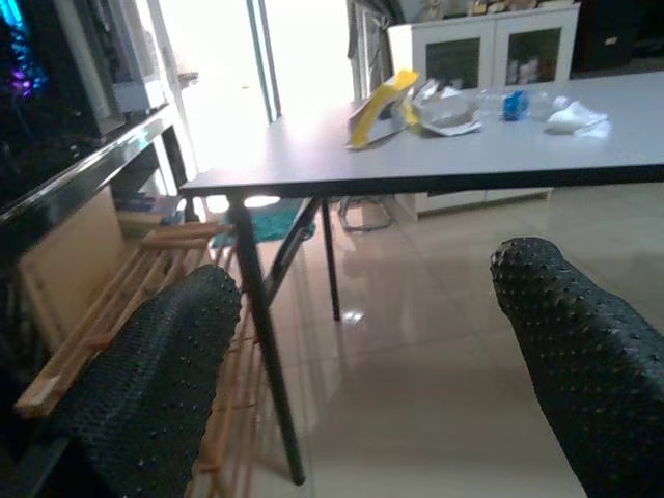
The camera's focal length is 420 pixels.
<question>camera to the surface at column 339, row 362 distance pls
Round it.</question>
<answer>116 centimeters.</answer>
<question>What is the distance between the camera and the surface at column 281, row 452? Round it.</question>
<answer>96 centimeters.</answer>
<question>What's the depth to the surface at column 404, row 140? Round it.</question>
<answer>68 centimeters.</answer>
<question>How far is the surface at column 339, row 362 away from the surface at column 165, row 397? Round it.</question>
<answer>114 centimeters.</answer>
<question>How far is the surface at column 286, row 185 from where the picture was taken? Round it.</question>
<answer>58 centimeters.</answer>
